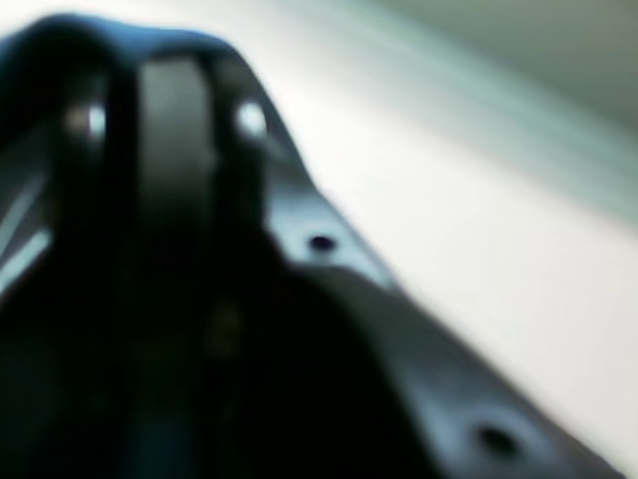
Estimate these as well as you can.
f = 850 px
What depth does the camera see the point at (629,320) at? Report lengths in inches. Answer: 22.7 in
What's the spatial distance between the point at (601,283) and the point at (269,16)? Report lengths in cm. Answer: 28.3 cm
